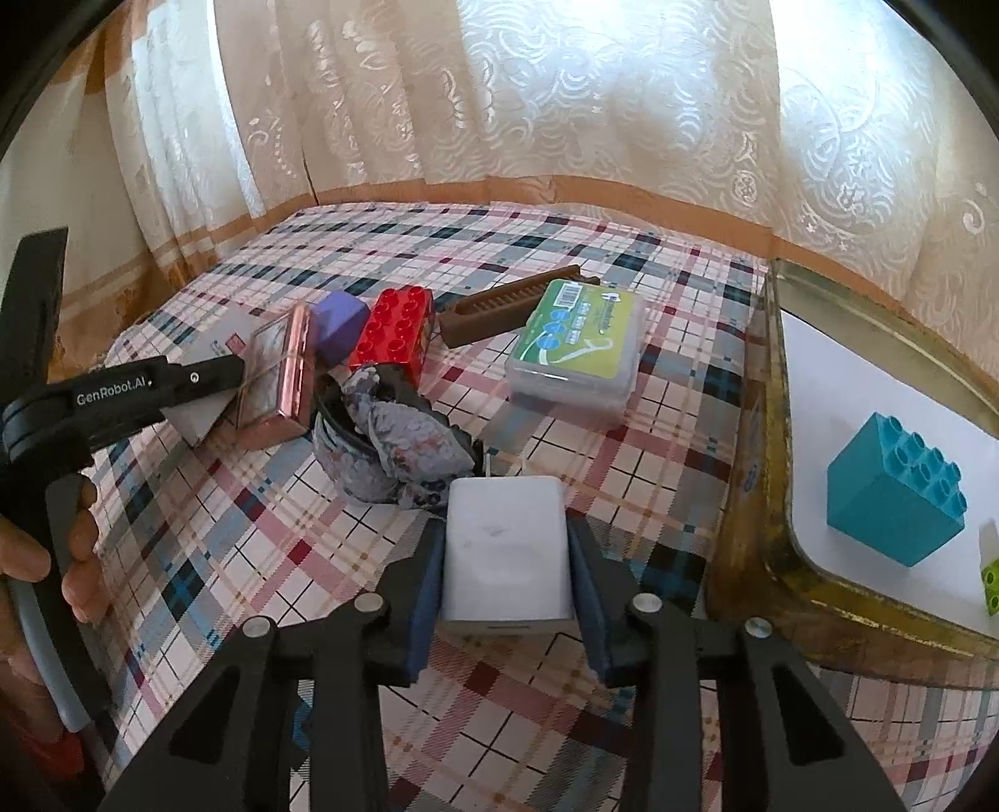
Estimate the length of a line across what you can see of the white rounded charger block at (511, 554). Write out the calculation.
Real span ≈ 3.5 cm
Edge pixels: (445, 555), (569, 554)
Apparent span = √((569 − 445)² + (555 − 554)²) = 124 px
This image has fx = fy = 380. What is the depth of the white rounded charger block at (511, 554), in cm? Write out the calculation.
Distance from the camera = focal length × real span ÷ apparent span = 380 × 3.5 ÷ 124 = 10.7 cm
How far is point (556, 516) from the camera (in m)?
0.11
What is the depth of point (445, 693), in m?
0.10
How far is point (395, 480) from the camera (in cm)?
11.9
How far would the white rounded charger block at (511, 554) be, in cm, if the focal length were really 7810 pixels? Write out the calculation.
Distance from the camera = focal length × real span ÷ apparent span = 7810 × 3.5 ÷ 124 = 220.4 cm
